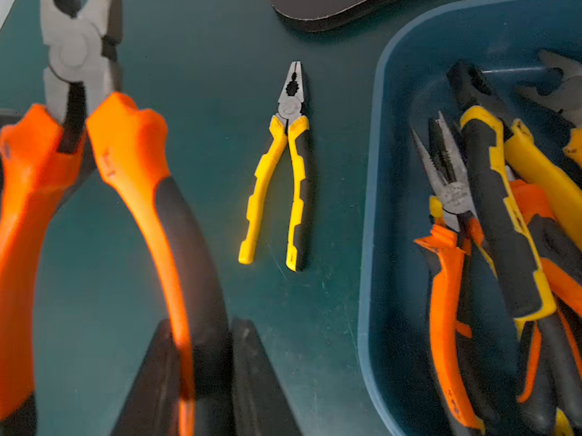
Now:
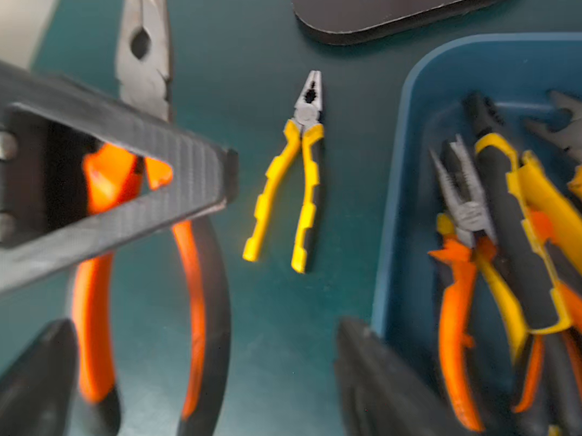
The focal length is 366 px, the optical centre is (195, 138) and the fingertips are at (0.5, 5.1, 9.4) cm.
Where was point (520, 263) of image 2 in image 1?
[503, 245]
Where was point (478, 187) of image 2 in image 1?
[462, 165]
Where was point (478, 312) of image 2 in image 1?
[477, 299]
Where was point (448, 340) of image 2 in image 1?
[438, 332]
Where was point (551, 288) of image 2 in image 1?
[535, 269]
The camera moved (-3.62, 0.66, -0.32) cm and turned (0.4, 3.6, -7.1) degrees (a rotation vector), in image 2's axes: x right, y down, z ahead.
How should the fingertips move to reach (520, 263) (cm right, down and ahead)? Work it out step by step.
In image 1: (503, 245)
Lens distortion: small
Without the rotation = (503, 245) rotated by (-0.4, -3.6, 7.1) degrees = (452, 277)
Parallax in x = 452 − 520 = -68 px
Pixels from centre = 452 − 195 = 257 px
Depth = (focal length × move right − pixels from centre × move ahead) ÷ parallax = (366 × (-3.62) − 257 × (-0.32)) ÷ (-68) = (-1324.92 − (-82.24)) ÷ (-68) = -1242.68 ÷ (-68) = 18.3 cm
Right of the camera ≈ 16.3 cm
Down from the camera ≈ 5.9 cm
Offset = (right, down, depth) − fingertips = (16.3, 5.9, 18.3) − (0.5, 5.1, 9.4) = (15.8, 0.8, 8.9) cm
Between the fingers? no
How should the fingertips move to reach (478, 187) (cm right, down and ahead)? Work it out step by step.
In image 1: (462, 165)
Lens distortion: small
Without the rotation = (462, 165) rotated by (-0.4, -3.6, 7.1) degrees = (423, 196)
Parallax in x = 423 − 478 = -55 px
Pixels from centre = 423 − 195 = 228 px
Depth = (focal length × move right − pixels from centre × move ahead) ÷ parallax = (366 × (-3.62) − 228 × (-0.32)) ÷ (-55) = (-1324.92 − (-72.96)) ÷ (-55) = -1251.96 ÷ (-55) = 22.8 cm
Right of the camera ≈ 17.7 cm
Down from the camera ≈ 2.8 cm
Offset = (right, down, depth) − fingertips = (17.7, 2.8, 22.8) − (0.5, 5.1, 9.4) = (17.2, -2.3, 13.4) cm
Between the fingers? no
